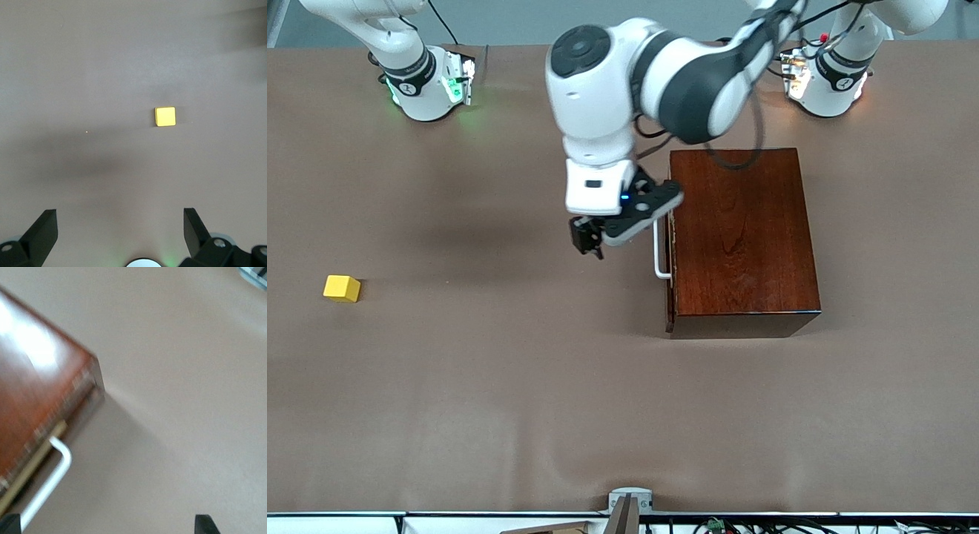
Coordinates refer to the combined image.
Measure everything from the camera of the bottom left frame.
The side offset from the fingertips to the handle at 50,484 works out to 7.0 cm to the left.
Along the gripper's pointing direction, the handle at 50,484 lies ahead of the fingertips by 15.0 cm.
